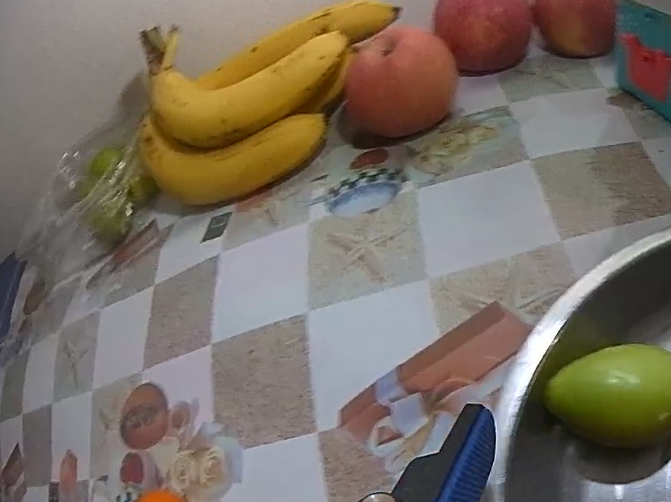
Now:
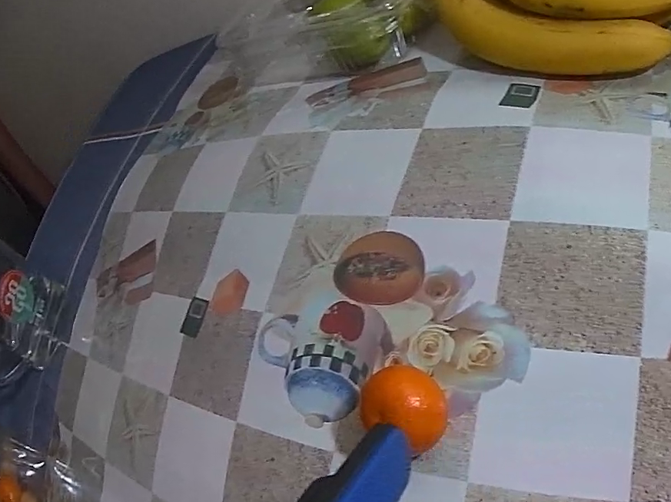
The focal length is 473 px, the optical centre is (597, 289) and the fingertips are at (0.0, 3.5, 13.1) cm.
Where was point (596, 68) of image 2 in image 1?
[267, 177]
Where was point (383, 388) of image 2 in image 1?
out of view
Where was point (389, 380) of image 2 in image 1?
out of view
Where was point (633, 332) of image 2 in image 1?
[308, 411]
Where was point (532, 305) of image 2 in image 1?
[236, 413]
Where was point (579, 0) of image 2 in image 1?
[231, 122]
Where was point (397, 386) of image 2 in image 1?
out of view
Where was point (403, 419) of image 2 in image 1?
out of view
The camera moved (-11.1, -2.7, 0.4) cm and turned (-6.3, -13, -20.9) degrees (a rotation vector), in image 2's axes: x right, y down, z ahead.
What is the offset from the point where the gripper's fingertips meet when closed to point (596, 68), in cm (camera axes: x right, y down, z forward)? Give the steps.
In image 1: (267, 177)
Lens distortion: too large to triangulate
Depth ≈ 26.5 cm
Right of the camera ≈ 0.0 cm
Down from the camera ≈ -13.4 cm
Offset = (right, down, depth) − fingertips = (0.0, -13.4, 26.5) − (0.0, 3.5, 13.1) = (0.0, -16.9, 13.4) cm
If I closed now, would that point be between the fingertips? no
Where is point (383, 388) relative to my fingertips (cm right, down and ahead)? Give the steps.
In image 1: out of view, so can't triangulate
Depth ≈ 16.6 cm
Right of the camera ≈ -8.3 cm
Down from the camera ≈ 3.8 cm
Offset = (right, down, depth) − fingertips = (-8.3, 3.8, 16.6) − (0.0, 3.5, 13.1) = (-8.3, 0.3, 3.5) cm
If I closed now, would that point be between the fingertips? no
